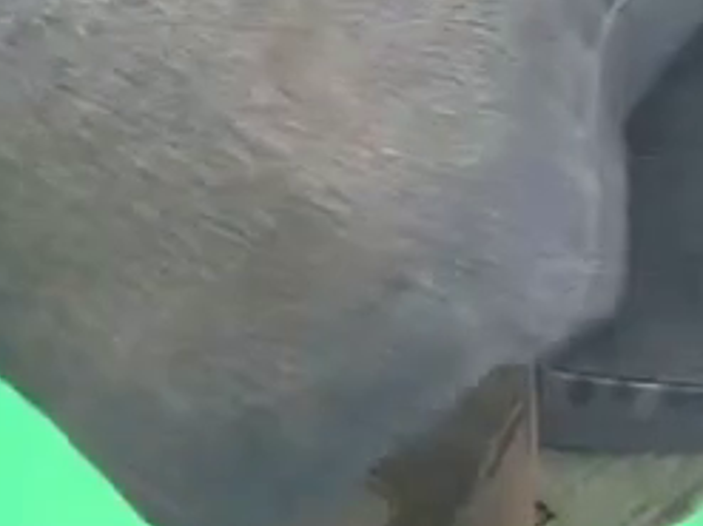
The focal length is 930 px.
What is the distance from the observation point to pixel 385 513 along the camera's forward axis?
0.230 ft

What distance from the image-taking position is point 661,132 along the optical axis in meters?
0.285

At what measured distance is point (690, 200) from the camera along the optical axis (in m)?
0.285

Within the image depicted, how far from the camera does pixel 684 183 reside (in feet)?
0.936

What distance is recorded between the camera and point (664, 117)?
11.24 inches

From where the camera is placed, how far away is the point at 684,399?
0.288 metres

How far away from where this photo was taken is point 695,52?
286mm

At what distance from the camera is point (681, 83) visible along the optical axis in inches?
11.26

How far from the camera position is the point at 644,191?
0.286 metres
